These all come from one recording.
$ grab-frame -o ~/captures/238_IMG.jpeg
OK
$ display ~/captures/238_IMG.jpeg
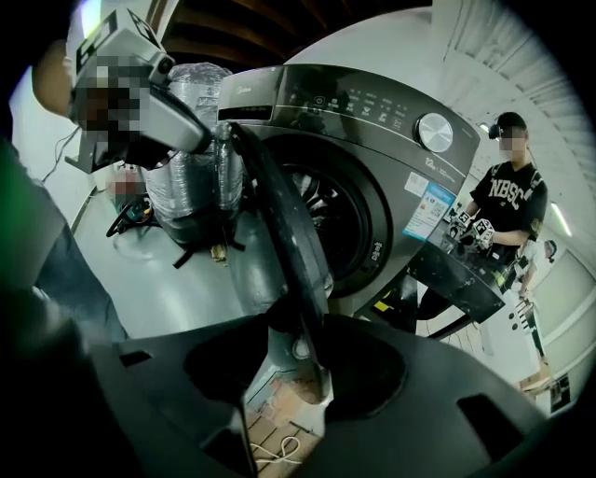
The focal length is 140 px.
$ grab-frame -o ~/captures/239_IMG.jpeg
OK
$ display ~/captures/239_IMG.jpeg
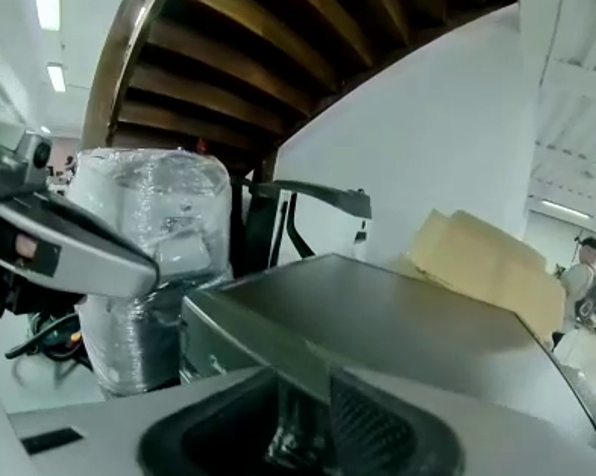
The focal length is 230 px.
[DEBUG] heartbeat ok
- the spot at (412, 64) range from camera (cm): 113.6
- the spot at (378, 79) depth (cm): 127.8
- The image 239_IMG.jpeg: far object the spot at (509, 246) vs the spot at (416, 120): spot at (416, 120)
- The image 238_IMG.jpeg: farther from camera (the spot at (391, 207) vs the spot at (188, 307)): spot at (188, 307)
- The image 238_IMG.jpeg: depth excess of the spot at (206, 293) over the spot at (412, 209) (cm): 44.7
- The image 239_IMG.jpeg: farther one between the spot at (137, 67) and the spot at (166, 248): spot at (137, 67)
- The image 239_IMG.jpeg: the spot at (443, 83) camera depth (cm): 105.3
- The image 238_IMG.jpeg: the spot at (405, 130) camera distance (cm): 15.2
